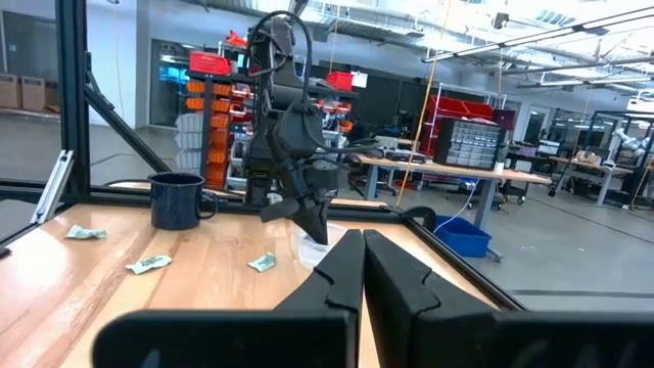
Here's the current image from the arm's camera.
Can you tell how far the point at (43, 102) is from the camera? I'd say 4581 mm.
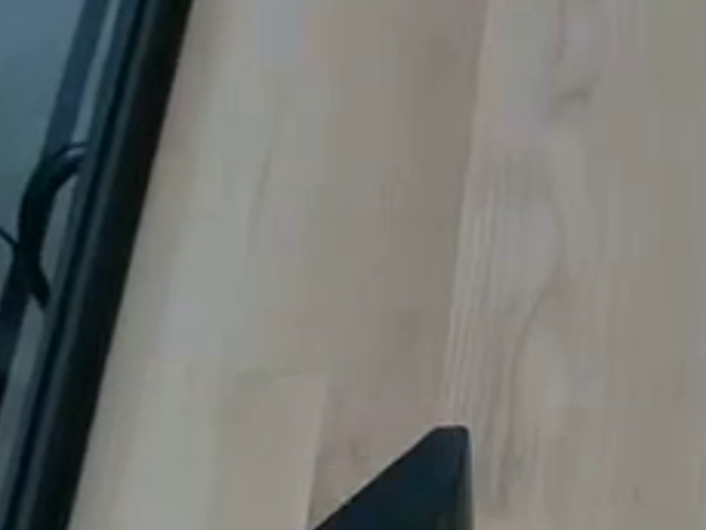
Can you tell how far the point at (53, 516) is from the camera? I'd say 415 mm.
